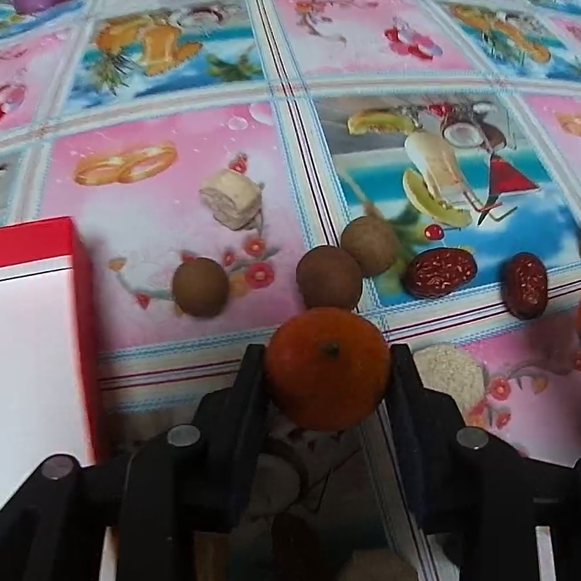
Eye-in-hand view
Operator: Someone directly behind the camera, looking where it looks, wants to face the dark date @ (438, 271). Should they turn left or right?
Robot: Right.
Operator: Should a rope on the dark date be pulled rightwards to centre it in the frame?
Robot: No.
